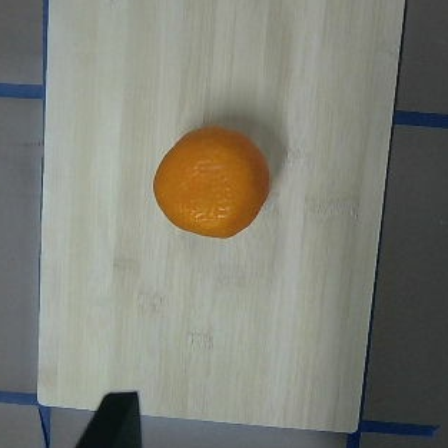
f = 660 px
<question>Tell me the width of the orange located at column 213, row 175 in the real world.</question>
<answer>It measures about 66 mm.</answer>
